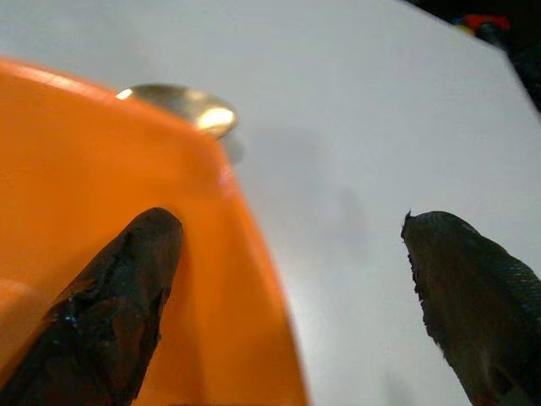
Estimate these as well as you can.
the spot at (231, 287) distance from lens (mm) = 91
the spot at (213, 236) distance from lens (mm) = 97
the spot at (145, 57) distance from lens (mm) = 170
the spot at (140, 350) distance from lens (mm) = 70
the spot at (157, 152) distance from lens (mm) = 97
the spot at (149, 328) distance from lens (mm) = 73
